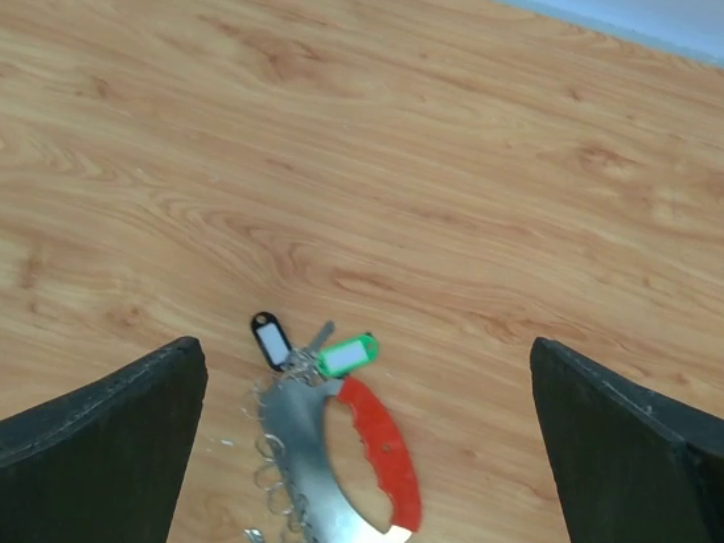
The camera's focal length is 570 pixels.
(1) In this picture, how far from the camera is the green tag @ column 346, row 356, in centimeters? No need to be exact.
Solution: ~43 centimeters.
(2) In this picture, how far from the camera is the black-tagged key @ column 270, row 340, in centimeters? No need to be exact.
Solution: ~43 centimeters.
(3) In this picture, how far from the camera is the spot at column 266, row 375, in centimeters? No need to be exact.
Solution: ~43 centimeters.
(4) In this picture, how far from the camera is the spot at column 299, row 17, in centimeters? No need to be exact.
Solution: ~56 centimeters.
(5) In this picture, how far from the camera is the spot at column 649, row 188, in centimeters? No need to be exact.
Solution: ~51 centimeters.
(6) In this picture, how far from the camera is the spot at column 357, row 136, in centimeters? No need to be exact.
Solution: ~51 centimeters.
